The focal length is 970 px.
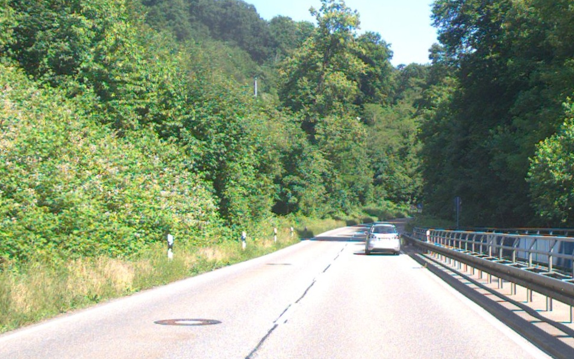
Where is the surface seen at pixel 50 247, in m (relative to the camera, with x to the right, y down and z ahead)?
(-4.76, 1.31, 20.27)

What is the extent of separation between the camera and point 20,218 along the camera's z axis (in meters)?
21.9

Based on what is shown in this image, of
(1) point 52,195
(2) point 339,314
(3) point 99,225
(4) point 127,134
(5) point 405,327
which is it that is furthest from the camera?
(4) point 127,134

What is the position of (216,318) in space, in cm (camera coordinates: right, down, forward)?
(-116, 220, 1620)

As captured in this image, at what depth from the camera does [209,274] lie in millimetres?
29470

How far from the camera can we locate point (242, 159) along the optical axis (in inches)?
2004

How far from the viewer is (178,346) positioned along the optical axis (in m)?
12.5

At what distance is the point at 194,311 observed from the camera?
17.3 m

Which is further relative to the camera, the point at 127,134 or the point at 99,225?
the point at 127,134

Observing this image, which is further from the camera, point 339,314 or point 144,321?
point 339,314

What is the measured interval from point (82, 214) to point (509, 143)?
3819 centimetres

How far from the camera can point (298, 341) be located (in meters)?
12.9

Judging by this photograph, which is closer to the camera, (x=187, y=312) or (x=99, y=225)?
(x=187, y=312)

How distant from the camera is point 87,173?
28.7 meters

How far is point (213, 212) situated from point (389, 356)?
30481mm

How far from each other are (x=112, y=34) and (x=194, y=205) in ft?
35.5

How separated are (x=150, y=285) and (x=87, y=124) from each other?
13.4 metres

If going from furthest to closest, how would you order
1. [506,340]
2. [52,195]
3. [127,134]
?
[127,134] > [52,195] > [506,340]

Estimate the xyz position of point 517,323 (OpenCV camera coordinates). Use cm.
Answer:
(353, 210, 1457)

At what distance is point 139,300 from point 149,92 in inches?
989

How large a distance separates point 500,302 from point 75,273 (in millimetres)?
8387

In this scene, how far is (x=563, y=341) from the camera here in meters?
12.0

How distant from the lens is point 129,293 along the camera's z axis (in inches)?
875
